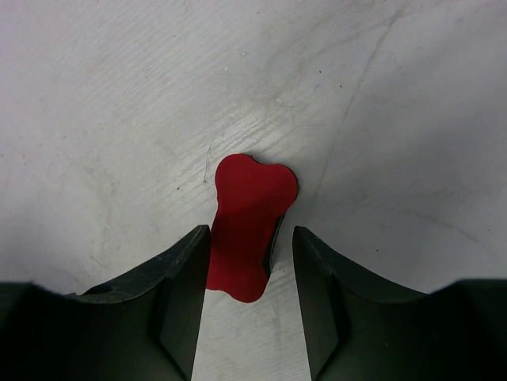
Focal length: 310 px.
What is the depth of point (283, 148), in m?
0.16
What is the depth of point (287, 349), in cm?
17.7
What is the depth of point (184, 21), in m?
0.16
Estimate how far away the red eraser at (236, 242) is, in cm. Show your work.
Physical size ≈ 6.6 cm
Edge pixels: (221, 290), (263, 164)
Size in pixels = √((263 - 221)² + (290 - 164)²) = 133 px
Distance from the camera = focal length · physical size / size in pixels = 310 · 6.6 / 133 = 15.4 cm
